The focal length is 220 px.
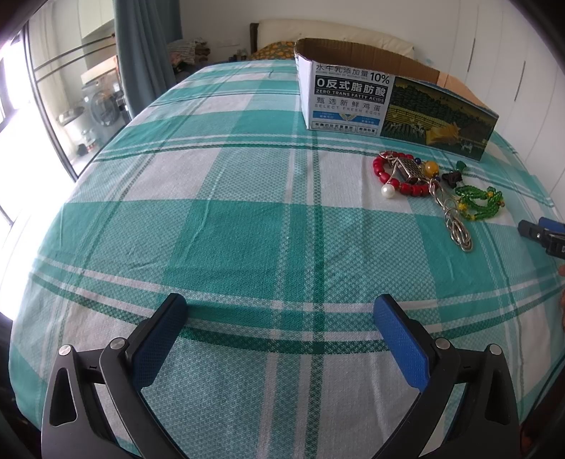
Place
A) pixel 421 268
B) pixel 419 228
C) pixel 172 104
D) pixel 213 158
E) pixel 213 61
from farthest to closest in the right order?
pixel 213 61, pixel 172 104, pixel 213 158, pixel 419 228, pixel 421 268

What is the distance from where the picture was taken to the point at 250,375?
0.088m

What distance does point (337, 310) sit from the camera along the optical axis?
0.359 ft

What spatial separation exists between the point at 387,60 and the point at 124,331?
1.655ft

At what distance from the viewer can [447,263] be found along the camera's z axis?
125mm

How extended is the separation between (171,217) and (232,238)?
2.11 inches

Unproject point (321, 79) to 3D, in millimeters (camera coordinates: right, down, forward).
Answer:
(39, -149, 180)

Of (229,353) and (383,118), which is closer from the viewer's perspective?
(229,353)

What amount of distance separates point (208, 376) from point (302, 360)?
47 millimetres

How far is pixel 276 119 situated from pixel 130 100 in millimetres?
1665

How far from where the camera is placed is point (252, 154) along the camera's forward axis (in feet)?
0.643

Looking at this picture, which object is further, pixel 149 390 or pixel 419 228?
pixel 419 228

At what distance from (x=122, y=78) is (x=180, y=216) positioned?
1.749 metres

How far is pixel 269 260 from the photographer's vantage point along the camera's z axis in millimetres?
129

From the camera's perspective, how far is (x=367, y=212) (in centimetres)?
15.2

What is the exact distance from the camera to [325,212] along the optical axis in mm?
152

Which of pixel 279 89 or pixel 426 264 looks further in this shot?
pixel 279 89

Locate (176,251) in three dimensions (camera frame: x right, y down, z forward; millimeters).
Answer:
(-69, 14, 130)

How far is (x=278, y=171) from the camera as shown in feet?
0.589

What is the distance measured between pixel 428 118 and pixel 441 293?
0.663ft

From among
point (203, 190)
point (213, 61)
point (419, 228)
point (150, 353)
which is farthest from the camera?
point (213, 61)

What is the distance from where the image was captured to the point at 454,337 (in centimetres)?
9.3

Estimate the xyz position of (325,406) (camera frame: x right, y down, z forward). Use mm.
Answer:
(21, 83, 78)
